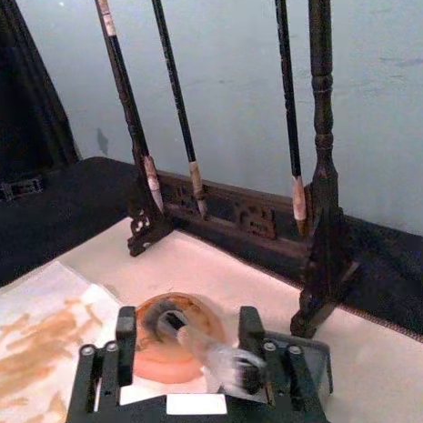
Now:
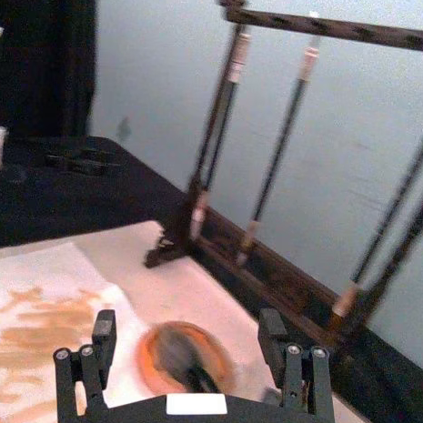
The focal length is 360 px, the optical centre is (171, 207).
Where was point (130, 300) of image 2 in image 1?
[113, 293]
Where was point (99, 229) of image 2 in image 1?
[85, 239]
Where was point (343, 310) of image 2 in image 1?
[300, 212]
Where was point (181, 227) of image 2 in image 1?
[149, 204]
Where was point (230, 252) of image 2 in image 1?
[194, 206]
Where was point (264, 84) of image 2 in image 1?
[180, 29]
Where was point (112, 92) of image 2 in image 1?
[78, 112]
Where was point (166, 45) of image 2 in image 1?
[93, 43]
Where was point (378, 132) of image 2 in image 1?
[295, 13]
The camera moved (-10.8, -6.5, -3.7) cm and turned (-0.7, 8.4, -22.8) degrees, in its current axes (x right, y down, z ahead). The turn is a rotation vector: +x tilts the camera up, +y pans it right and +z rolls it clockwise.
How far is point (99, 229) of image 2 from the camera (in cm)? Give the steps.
In image 1: (85, 239)
Lens distortion: small
Without the rotation = (85, 239) rotated by (0.7, -8.4, 22.8) degrees = (23, 188)
Disparity in x = 23 - 99 = -76 px
Pixels from centre = 23 - 171 = -148 px
Depth = (focal length × move right - pixels from centre × move ahead) / disparity = (360 × (-10.8) - (-148) × (-3.7)) / (-76) = (-3888 - 547.6) / (-76) = -4435.6 / (-76) = 58.4 cm
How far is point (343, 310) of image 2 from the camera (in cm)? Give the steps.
In image 1: (300, 212)
Lens distortion: small
Without the rotation = (300, 212) rotated by (0.7, -8.4, 22.8) degrees = (234, 245)
Disparity in x = 234 - 343 = -109 px
Pixels from centre = 234 - 171 = 63 px
Depth = (focal length × move right - pixels from centre × move ahead) / disparity = (360 × (-10.8) - 63 × (-3.7)) / (-109) = (-3888 - (-233.1)) / (-109) = -3654.9 / (-109) = 33.5 cm
